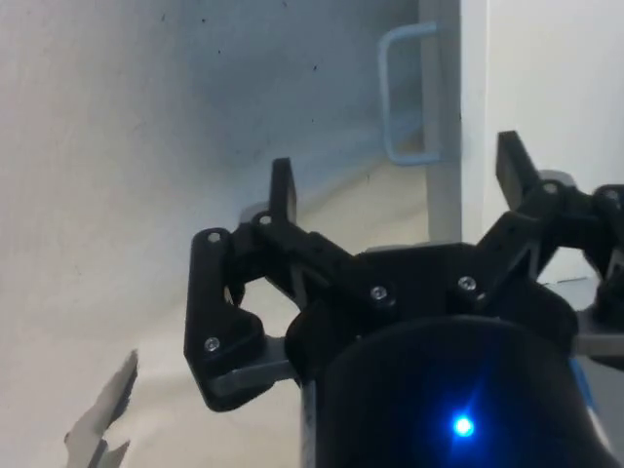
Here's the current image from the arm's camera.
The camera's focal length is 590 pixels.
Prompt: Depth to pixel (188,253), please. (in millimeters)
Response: The depth is 522 mm.

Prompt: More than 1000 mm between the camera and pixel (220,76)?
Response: no

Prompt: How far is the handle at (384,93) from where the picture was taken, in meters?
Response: Estimated at 0.52 m.

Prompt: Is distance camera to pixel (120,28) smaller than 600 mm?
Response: yes

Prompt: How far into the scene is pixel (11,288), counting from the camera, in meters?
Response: Close to 0.47 m.

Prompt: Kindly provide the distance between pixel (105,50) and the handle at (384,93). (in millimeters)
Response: About 230 mm apart.

